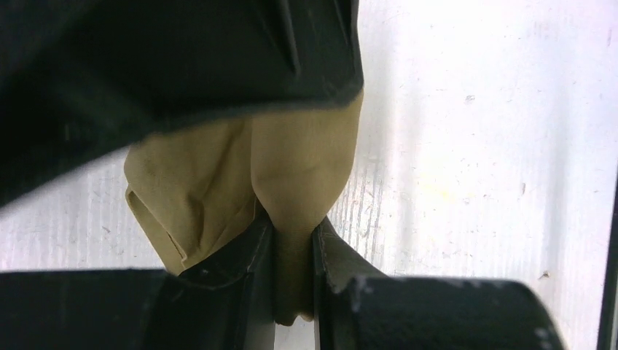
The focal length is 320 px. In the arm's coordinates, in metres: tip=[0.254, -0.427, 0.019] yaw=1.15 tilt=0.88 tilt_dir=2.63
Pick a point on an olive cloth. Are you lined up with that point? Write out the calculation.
Olive cloth: at (226, 169)
Where the gripper would land, going straight down: (296, 214)
Offset right in the image ≈ -0.031 m
Offset up in the image ≈ 0.021 m
Image right, in the arm's axes = (cos(yaw), sin(yaw)) = (cos(1.15), sin(1.15)) = (0.408, 0.913)
Image up, in the arm's axes = (-sin(yaw), cos(yaw)) = (-0.913, 0.408)
Move = offset right · image right + offset up · image up = -0.031 · (0.408, 0.913) + 0.021 · (-0.913, 0.408) = (-0.032, -0.020) m
New position = tip + move = (0.254, -0.427) + (-0.032, -0.020) = (0.222, -0.447) m
Length of the move = √((-0.032)² + (-0.020)²) = 0.038 m
Lined up (within 0.02 m)? 0.038 ≥ 0.02, so no
